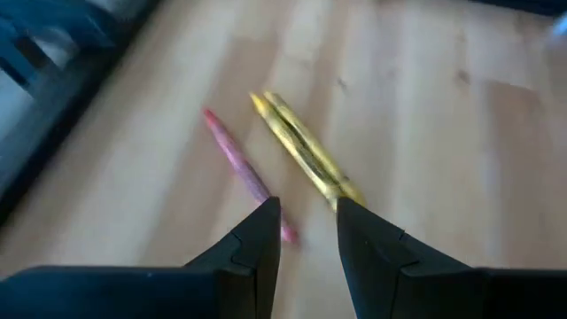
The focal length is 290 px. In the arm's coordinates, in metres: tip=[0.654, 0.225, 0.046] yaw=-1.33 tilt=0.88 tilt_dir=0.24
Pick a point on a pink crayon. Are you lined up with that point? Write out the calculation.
Pink crayon: at (244, 171)
Where the gripper would land if lowered vertically: (305, 242)
Error right in the picture ≈ -0.034 m
Error up in the picture ≈ 0.039 m
Picture right, in the arm's axes = (cos(yaw), sin(yaw)) = (cos(-1.33), sin(-1.33)) = (0.238, -0.971)
Picture up, in the arm's axes = (-sin(yaw), cos(yaw)) = (0.971, 0.238)
Move = error right · picture right + error up · picture up = -0.034 · (0.238, -0.971) + 0.039 · (0.971, 0.238) = (0.030, 0.042) m
Target = tip + move = (0.654, 0.225) + (0.030, 0.042) = (0.684, 0.267) m
Distance to move = √(0.030² + 0.042²) = 0.052 m
Lined up (within 0.02 m)? 0.052 ≥ 0.02, so no
